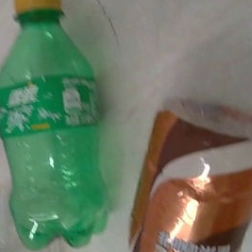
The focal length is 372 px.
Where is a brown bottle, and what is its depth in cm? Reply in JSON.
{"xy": [196, 207], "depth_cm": 16.2}
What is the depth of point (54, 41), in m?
0.220
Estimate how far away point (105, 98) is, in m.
0.251
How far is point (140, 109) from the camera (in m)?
0.238
